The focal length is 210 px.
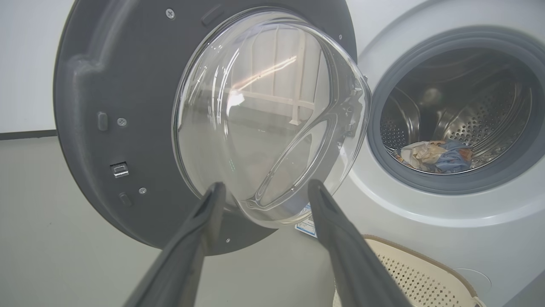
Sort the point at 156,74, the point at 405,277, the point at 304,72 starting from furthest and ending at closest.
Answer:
the point at 405,277
the point at 304,72
the point at 156,74

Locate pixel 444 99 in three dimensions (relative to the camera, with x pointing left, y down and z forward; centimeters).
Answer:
(-54.1, -14.6, 62.7)

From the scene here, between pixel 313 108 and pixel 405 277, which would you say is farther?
pixel 405 277

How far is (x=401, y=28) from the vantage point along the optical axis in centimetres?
36.8

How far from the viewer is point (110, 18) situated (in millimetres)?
141

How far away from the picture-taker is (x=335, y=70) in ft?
0.84

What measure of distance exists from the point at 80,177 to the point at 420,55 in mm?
521

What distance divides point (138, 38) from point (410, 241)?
656mm

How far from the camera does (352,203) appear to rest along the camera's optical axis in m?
0.55

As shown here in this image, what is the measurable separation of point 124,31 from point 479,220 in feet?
2.19

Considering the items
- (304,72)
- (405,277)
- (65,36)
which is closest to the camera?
(65,36)

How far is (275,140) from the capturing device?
0.23 metres

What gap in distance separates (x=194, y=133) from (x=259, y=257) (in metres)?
0.53

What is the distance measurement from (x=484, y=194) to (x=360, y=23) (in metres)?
0.43

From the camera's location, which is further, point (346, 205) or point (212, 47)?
point (346, 205)

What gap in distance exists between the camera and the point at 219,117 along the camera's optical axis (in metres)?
0.19

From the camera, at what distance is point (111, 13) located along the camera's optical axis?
0.461 feet

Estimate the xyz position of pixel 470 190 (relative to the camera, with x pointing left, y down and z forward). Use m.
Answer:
(-0.421, 0.093, 0.418)

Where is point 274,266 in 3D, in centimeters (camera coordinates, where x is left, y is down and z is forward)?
(-1.1, 33.9, 58.4)

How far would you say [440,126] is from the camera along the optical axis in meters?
0.65

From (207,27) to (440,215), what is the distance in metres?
0.59

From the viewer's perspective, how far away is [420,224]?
1.566 ft
